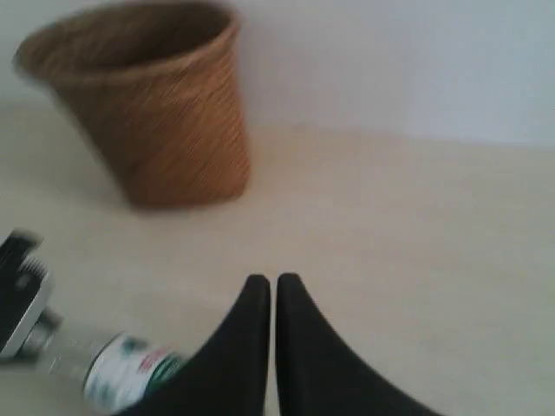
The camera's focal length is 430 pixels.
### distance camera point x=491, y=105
Looks like 59.9 centimeters.

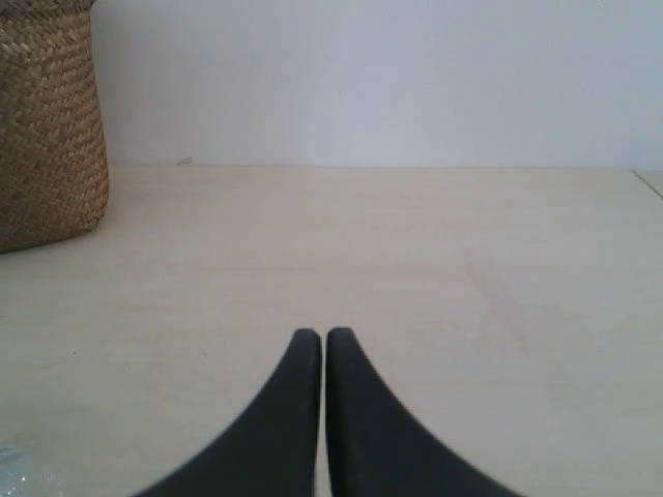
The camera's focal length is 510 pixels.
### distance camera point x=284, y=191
Looks like 62.5 centimeters.

